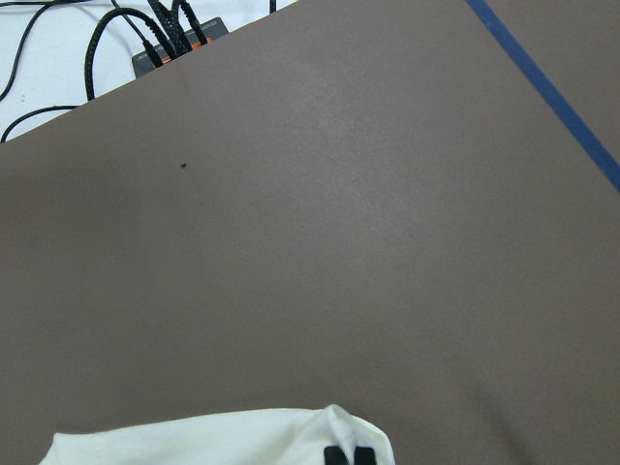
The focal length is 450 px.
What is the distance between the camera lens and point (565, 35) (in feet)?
0.912

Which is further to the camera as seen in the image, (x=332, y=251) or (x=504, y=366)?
(x=332, y=251)

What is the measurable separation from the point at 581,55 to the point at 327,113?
0.158 m

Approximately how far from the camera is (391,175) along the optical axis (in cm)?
26.1

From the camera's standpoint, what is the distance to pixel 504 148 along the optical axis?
0.849ft

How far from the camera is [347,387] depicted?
227mm

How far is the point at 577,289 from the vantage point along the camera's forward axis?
229 millimetres

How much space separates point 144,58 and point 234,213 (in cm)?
23.5

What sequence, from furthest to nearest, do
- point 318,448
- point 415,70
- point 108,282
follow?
point 415,70
point 108,282
point 318,448

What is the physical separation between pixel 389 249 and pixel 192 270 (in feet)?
0.370

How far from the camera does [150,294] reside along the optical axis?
0.255 m

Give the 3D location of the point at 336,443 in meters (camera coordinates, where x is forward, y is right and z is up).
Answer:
(0.202, 0.011, -0.096)

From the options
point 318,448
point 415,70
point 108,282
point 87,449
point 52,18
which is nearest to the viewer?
point 318,448

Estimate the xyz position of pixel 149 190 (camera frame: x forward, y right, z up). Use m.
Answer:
(0.277, -0.100, 0.025)

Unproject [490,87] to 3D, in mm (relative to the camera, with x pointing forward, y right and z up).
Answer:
(272, 109, 87)

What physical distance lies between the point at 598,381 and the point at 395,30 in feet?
0.768

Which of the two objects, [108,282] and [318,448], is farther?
[108,282]

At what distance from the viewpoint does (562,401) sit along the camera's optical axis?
0.213 m

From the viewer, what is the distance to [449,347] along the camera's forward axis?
227 mm

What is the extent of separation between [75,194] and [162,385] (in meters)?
0.134

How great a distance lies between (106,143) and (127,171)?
2.8cm

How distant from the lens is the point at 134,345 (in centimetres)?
24.7

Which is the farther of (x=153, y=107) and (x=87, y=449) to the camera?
(x=153, y=107)
